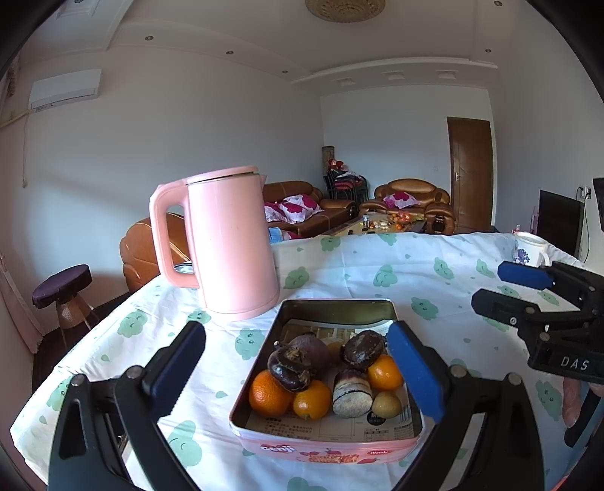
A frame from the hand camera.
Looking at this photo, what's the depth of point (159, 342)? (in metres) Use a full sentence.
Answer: The estimated depth of point (159, 342) from the camera is 0.292 m.
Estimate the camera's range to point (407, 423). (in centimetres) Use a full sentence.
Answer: From the lens, point (407, 423) is about 15.4 cm away.
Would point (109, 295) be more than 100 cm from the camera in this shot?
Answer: Yes.
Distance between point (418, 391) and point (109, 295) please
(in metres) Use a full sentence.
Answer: Measured point to point, point (418, 391) and point (109, 295) are 2.530 m apart.
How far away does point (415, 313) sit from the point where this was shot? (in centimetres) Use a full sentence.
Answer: In this image, the depth of point (415, 313) is roughly 31.6 cm.
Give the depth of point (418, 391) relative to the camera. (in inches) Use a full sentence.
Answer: Point (418, 391) is at a depth of 2.8 in.
